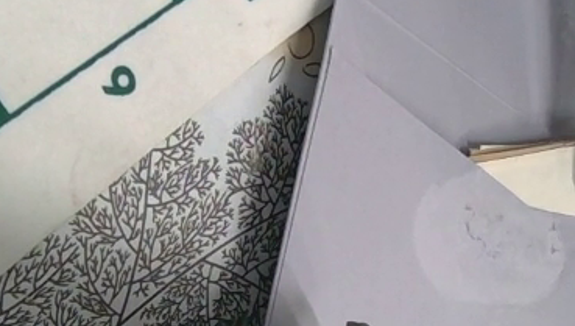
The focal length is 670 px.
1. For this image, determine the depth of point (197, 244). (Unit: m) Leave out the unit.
0.140
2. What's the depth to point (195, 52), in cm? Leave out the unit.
13.3
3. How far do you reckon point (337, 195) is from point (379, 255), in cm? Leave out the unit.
2.5
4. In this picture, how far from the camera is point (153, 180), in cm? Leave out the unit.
13.1
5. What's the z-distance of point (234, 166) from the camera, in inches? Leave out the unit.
5.7
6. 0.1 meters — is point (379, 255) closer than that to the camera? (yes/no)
No.
